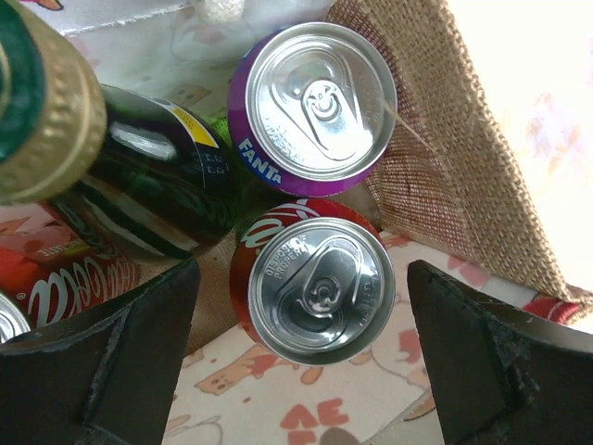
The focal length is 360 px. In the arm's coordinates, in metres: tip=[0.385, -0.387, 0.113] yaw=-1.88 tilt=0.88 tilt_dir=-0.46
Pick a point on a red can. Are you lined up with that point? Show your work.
Red can: at (320, 287)
Going straight down, the gripper lands at: (303, 269)
Offset right in the picture ≈ 0.002 m
Offset up in the picture ≈ -0.004 m
Picture right, in the arm's axes = (cos(yaw), sin(yaw)) = (cos(-1.88), sin(-1.88)) = (-0.304, -0.953)
Picture up, in the arm's axes = (-sin(yaw), cos(yaw)) = (0.953, -0.304)
Move = offset right × picture right + offset up × picture up = 0.002 × (-0.304, -0.953) + (-0.004) × (0.953, -0.304) = (-0.004, -0.001) m
Goal = tip + move = (0.385, -0.387) + (-0.004, -0.001) = (0.381, -0.388) m
Distance to move = √((-0.004)² + (-0.001)²) = 0.004 m
Lined up (within 0.02 m)? 0.004 < 0.02, so yes
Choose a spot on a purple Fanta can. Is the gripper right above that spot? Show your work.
Purple Fanta can: at (310, 107)
Going straight down, the gripper lands at: (303, 269)
Offset right in the picture ≈ -0.001 m
Offset up in the picture ≈ 0.059 m
Picture right, in the arm's axes = (cos(yaw), sin(yaw)) = (cos(-1.88), sin(-1.88)) = (-0.304, -0.953)
Picture up, in the arm's axes = (-sin(yaw), cos(yaw)) = (0.953, -0.304)
Move = offset right × picture right + offset up × picture up = -0.001 × (-0.304, -0.953) + 0.059 × (0.953, -0.304) = (0.057, -0.017) m
Goal = tip + move = (0.385, -0.387) + (0.057, -0.017) = (0.442, -0.404) m
Distance to move = √(0.057² + (-0.017)²) = 0.059 m
Lined up (within 0.02 m)? 0.059 ≥ 0.02, so no
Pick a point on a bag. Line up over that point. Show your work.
Bag: at (454, 176)
Going straight down, the gripper lands at: (303, 269)
Offset right in the picture ≈ 0.049 m
Offset up in the picture ≈ 0.034 m
Picture right, in the arm's axes = (cos(yaw), sin(yaw)) = (cos(-1.88), sin(-1.88)) = (-0.304, -0.953)
Picture up, in the arm's axes = (-sin(yaw), cos(yaw)) = (0.953, -0.304)
Move = offset right × picture right + offset up × picture up = 0.049 × (-0.304, -0.953) + 0.034 × (0.953, -0.304) = (0.018, -0.057) m
Goal = tip + move = (0.385, -0.387) + (0.018, -0.057) = (0.403, -0.444) m
Distance to move = √(0.018² + (-0.057)²) = 0.060 m
Lined up before the move (within 0.02 m)? 0.060 ≥ 0.02, so no
